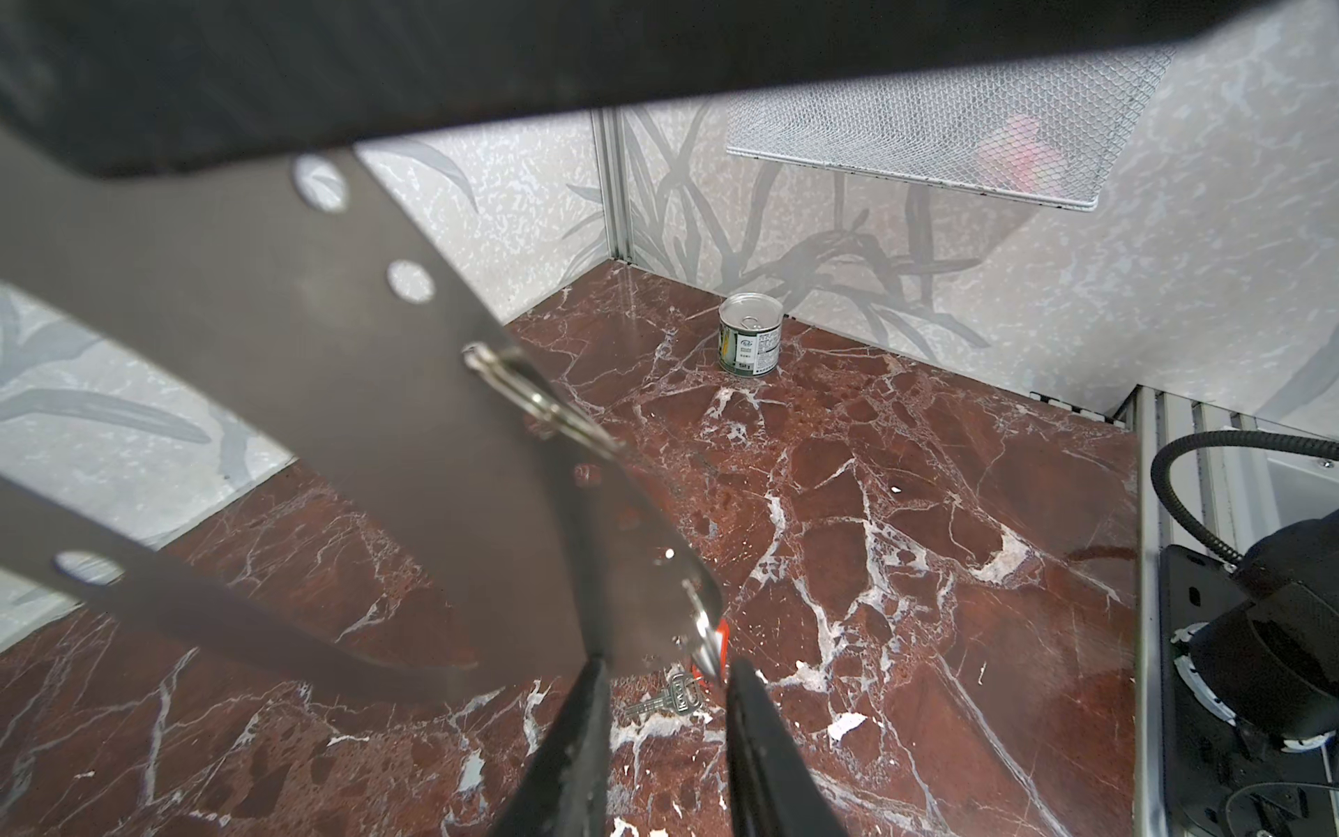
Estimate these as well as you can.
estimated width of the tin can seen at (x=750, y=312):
6.8 cm
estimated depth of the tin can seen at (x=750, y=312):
54.3 cm
